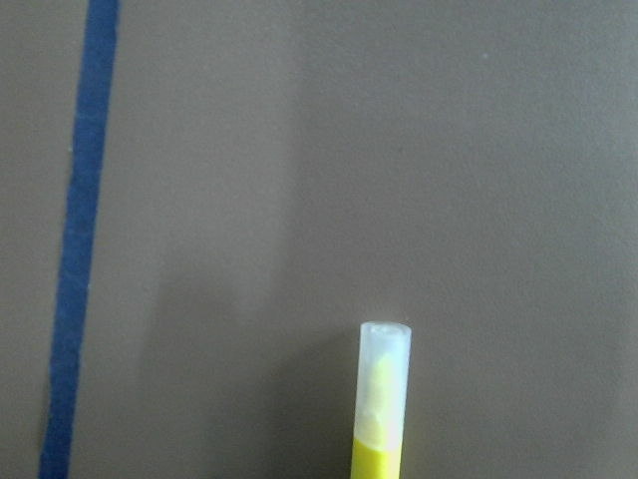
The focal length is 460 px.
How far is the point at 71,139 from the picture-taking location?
0.473ft

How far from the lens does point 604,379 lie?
15.3 centimetres

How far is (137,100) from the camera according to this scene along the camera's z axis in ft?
0.469

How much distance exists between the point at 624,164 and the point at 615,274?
0.117 ft

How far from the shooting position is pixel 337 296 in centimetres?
15.0

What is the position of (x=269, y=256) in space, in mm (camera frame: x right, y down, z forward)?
(-16, 6, 148)

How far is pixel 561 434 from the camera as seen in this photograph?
0.509 feet

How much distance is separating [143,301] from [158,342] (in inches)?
0.56

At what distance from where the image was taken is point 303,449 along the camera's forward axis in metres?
0.155

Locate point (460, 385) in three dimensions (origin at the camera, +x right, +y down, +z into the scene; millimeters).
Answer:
(46, 49, 153)

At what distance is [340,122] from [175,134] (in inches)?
2.03

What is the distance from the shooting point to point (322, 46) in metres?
0.142

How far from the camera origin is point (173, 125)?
0.472 feet

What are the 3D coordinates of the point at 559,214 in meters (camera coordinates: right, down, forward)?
(0.077, -0.008, 0.148)

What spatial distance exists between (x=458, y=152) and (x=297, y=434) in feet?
0.349

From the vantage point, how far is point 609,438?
6.13 inches

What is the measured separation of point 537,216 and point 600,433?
0.255 ft

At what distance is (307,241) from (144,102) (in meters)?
0.067
